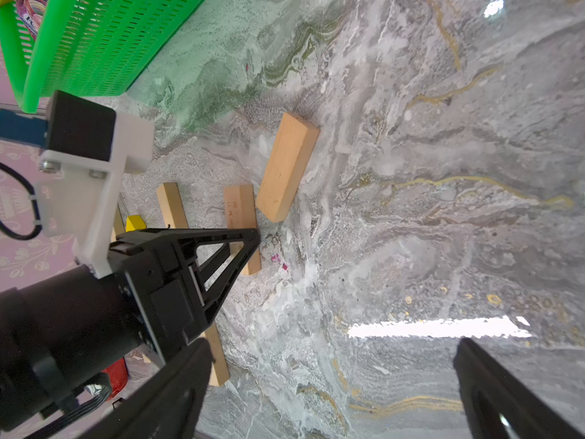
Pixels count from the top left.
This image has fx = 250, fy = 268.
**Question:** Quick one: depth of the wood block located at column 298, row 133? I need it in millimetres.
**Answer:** 171 millimetres.

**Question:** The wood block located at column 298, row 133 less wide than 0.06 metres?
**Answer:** Yes.

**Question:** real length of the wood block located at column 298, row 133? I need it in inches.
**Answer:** 3.0 inches.

